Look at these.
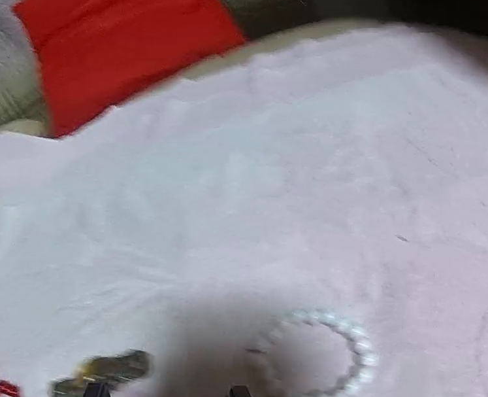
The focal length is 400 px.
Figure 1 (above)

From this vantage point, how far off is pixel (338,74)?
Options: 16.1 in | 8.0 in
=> 16.1 in
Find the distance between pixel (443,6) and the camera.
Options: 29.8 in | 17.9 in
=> 29.8 in
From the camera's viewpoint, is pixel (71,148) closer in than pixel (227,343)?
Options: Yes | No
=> No
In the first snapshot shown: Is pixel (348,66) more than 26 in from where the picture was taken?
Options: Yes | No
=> No
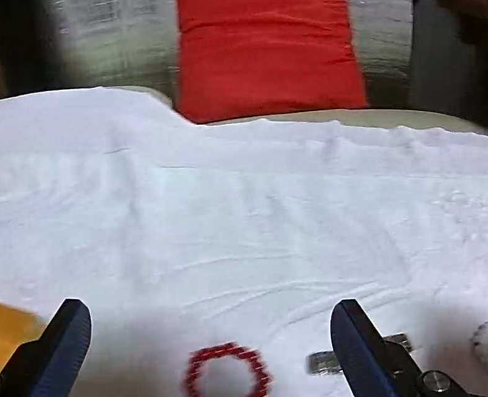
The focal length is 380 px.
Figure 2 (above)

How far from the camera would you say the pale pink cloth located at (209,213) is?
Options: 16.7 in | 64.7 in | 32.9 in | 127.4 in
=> 16.7 in
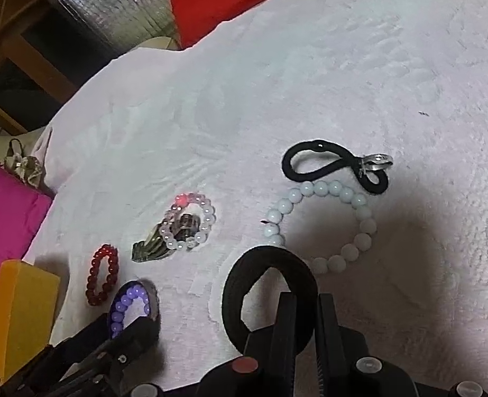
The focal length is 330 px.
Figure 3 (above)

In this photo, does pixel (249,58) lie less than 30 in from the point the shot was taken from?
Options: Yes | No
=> Yes
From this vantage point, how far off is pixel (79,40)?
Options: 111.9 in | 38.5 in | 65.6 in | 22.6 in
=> 38.5 in
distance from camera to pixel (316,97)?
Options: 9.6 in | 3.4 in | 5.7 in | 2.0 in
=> 9.6 in
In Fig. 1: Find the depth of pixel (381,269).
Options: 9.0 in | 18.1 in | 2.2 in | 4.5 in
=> 9.0 in
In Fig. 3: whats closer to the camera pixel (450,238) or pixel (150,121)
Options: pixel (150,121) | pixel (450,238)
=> pixel (450,238)
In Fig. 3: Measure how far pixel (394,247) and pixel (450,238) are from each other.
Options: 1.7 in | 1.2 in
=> 1.2 in
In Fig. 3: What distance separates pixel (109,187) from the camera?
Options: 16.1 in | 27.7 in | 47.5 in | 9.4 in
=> 16.1 in
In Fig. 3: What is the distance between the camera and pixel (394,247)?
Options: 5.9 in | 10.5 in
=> 5.9 in
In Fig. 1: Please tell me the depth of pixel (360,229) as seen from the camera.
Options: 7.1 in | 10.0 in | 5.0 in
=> 10.0 in
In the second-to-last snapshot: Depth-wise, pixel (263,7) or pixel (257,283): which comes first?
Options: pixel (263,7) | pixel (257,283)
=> pixel (257,283)
